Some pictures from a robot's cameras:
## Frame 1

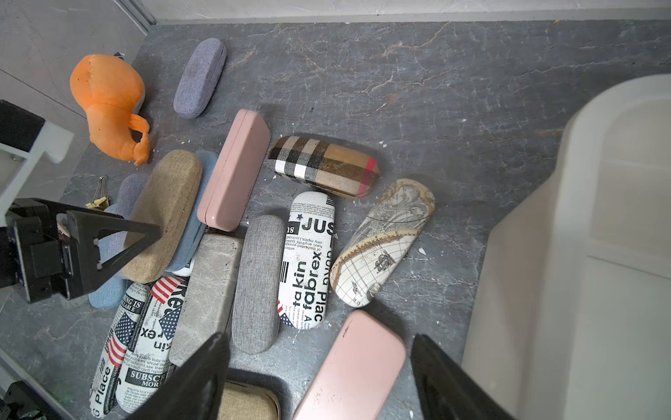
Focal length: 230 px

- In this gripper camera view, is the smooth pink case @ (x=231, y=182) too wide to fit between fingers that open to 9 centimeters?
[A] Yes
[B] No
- B
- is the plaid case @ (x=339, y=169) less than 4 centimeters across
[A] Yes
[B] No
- B
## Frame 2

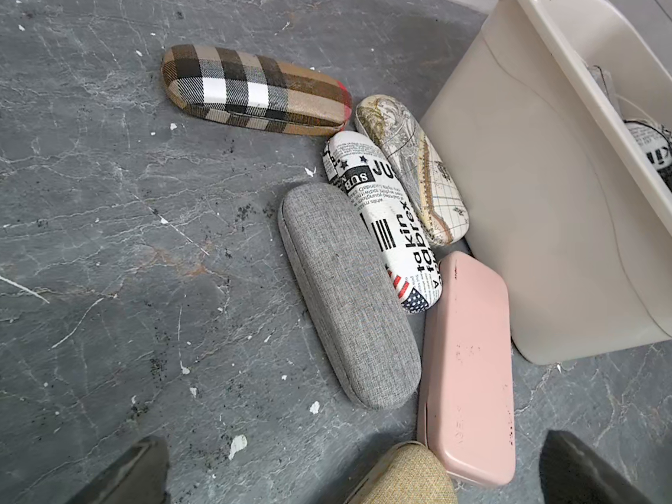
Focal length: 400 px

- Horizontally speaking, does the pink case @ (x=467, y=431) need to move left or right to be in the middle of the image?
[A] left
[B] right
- A
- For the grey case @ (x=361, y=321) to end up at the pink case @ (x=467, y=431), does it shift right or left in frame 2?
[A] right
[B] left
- A
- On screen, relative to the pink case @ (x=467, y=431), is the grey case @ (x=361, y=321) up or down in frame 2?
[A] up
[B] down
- A
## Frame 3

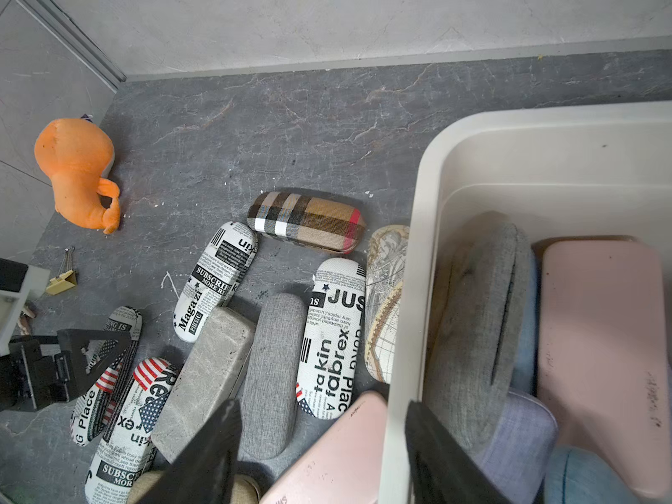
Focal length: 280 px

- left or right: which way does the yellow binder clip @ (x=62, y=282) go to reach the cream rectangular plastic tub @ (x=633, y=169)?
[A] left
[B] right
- B
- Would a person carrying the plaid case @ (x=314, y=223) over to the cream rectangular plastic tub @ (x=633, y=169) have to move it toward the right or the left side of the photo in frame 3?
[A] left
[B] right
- B
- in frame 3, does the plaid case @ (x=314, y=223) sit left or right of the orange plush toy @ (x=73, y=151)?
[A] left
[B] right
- B
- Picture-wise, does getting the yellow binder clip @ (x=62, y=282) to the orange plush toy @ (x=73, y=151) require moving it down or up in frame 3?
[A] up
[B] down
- A
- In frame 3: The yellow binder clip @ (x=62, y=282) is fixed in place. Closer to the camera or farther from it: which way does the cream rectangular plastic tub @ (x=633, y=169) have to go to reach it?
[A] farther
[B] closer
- A
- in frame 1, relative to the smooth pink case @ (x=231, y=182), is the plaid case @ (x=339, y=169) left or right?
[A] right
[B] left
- A
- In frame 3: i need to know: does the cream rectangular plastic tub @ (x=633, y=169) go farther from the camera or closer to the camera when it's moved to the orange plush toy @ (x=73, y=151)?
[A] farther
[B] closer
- A
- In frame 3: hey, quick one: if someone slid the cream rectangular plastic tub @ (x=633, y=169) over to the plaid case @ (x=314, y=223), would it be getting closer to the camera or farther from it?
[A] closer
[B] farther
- B
